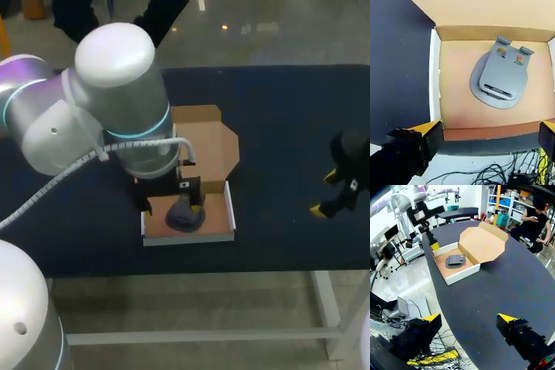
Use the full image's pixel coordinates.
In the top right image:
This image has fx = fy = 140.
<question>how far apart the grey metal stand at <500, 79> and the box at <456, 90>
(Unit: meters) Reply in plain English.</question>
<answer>About 0.07 m apart.</answer>
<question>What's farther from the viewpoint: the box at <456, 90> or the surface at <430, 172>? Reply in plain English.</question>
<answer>the surface at <430, 172></answer>
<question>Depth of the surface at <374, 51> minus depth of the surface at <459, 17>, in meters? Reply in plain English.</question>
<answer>by 0.05 m</answer>
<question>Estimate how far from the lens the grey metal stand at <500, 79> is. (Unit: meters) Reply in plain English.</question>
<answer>Close to 0.18 m.</answer>
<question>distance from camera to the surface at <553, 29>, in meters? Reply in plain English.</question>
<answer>About 0.16 m.</answer>
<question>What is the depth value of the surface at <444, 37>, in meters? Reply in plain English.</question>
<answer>About 0.20 m.</answer>
